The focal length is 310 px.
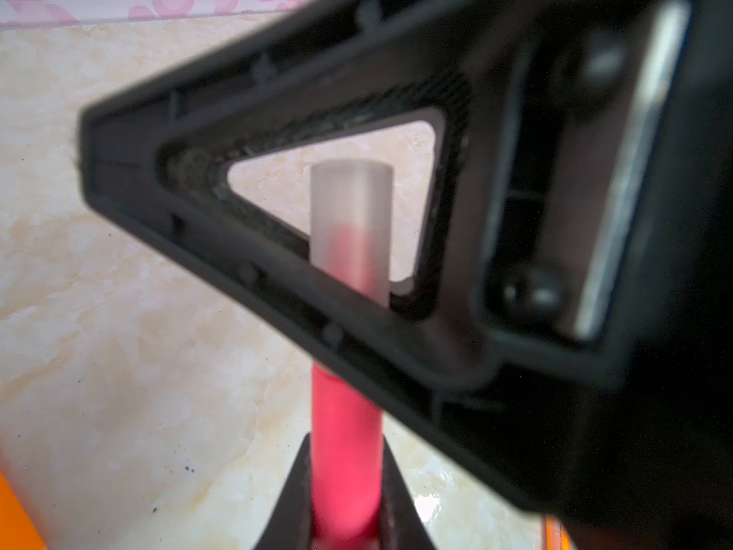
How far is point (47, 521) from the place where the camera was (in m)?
0.16

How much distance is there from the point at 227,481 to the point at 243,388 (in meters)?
0.06

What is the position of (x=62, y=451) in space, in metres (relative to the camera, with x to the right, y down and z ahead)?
(-0.189, 0.103, 0.176)

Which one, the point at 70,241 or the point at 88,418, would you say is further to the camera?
the point at 70,241

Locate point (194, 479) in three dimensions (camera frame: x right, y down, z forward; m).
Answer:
(-0.114, 0.126, 0.194)

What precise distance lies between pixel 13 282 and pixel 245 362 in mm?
174

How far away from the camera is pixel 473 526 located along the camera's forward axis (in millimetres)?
245

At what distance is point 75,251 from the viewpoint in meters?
0.23

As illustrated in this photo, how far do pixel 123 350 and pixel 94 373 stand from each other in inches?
0.82

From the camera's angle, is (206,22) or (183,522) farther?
(206,22)

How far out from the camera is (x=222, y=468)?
20.2 cm

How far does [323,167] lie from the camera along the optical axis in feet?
0.18

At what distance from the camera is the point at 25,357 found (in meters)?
0.19

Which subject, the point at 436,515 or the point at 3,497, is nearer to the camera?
the point at 3,497

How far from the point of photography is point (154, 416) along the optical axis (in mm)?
201

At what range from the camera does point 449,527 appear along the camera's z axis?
0.24 m

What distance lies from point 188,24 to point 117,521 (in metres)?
0.51

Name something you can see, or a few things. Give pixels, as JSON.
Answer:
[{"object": "pink pen", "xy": [345, 428]}]
